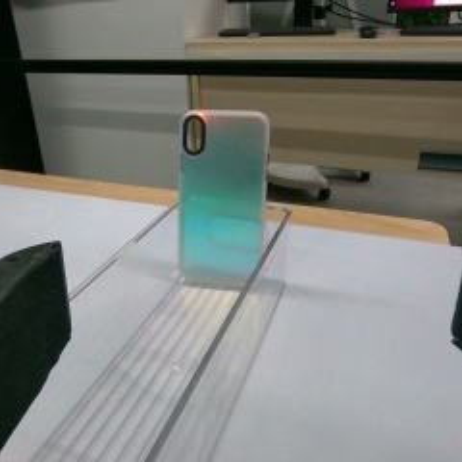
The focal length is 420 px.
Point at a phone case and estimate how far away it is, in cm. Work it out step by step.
Position in the image: (224, 135)
Opposite edges: (220, 284), (225, 112)
Size in the image = √((225 - 220)² + (284 - 112)²) = 172 px
Actual size ≈ 14.4 cm
Depth = focal length · actual size / size in the image = 420 · 14.4 / 172 = 35.2 cm
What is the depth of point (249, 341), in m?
0.27
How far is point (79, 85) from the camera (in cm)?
167.2
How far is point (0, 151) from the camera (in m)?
1.57
